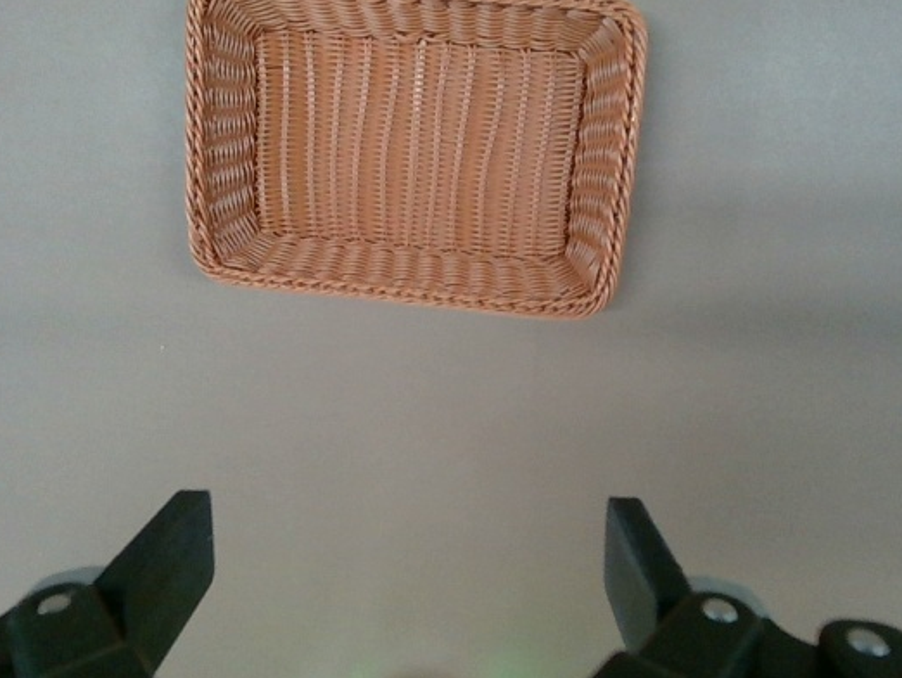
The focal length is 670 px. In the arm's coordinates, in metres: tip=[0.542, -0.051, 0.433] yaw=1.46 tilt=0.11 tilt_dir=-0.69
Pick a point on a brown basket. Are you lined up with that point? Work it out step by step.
Brown basket: pixel (415, 4)
Going straight down, the gripper lands at: (468, 268)
Error right in the picture ≈ -0.035 m
Error up in the picture ≈ 0.207 m
Picture right, in the arm's axes = (cos(yaw), sin(yaw)) = (cos(1.46), sin(1.46)) = (0.111, 0.994)
Picture up, in the arm's axes = (-sin(yaw), cos(yaw)) = (-0.994, 0.111)
Move = error right × picture right + error up × picture up = -0.035 × (0.111, 0.994) + 0.207 × (-0.994, 0.111) = (-0.210, -0.012) m
Target = tip + move = (0.542, -0.051) + (-0.210, -0.012) = (0.332, -0.063) m
Length of the move = √((-0.210)² + (-0.012)²) = 0.210 m
Lined up (within 0.02 m)? 0.210 ≥ 0.02, so no
